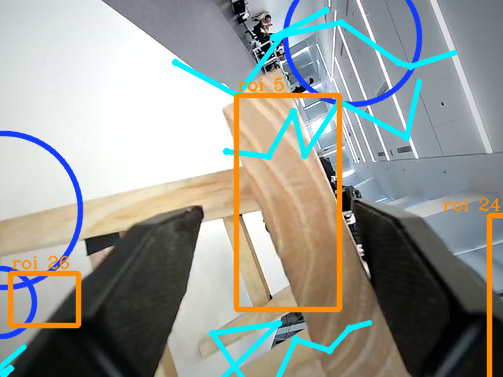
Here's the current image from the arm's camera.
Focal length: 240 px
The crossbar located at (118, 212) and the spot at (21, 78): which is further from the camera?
the spot at (21, 78)

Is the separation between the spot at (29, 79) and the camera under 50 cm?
yes

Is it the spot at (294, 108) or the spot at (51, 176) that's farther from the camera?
the spot at (51, 176)

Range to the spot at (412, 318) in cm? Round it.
6 cm

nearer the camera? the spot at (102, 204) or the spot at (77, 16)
the spot at (102, 204)

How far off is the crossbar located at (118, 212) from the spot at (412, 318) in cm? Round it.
13 cm

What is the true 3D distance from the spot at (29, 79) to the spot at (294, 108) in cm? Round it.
32 cm

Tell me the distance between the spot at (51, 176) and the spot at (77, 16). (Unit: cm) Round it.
28 cm

